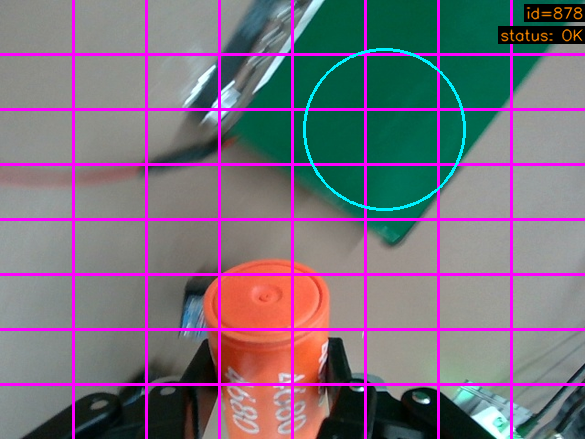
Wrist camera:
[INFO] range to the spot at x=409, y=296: 15.4 in
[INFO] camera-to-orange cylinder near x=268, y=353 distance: 4.4 in
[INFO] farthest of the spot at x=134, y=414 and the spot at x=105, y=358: the spot at x=105, y=358
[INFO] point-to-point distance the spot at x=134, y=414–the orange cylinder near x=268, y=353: 1.8 in
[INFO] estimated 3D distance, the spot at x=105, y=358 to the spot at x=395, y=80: 12.5 in
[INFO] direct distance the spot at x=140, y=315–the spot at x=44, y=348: 3.0 in
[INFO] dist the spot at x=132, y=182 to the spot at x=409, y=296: 11.8 in
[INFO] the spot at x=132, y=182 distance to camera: 10.2 in
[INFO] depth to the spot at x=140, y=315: 11.8 in
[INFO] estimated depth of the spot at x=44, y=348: 11.2 in
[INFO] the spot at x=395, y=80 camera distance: 8.7 in
